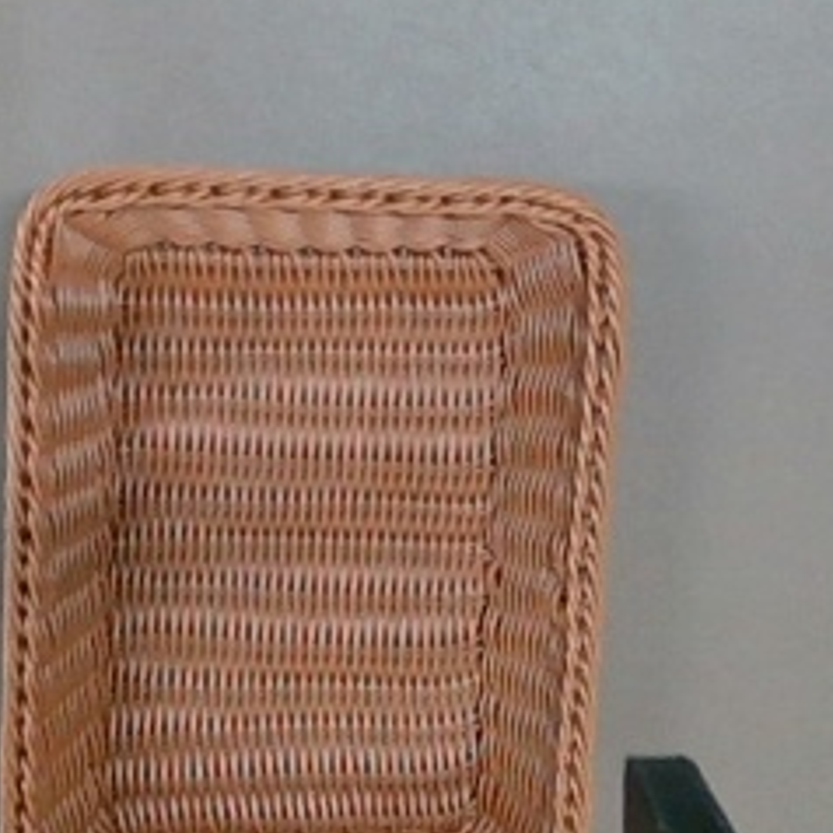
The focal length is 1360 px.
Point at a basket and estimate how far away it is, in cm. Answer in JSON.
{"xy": [313, 463], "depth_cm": 60.2}
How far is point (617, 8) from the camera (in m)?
0.588
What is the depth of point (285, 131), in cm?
59.2
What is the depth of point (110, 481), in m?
0.597
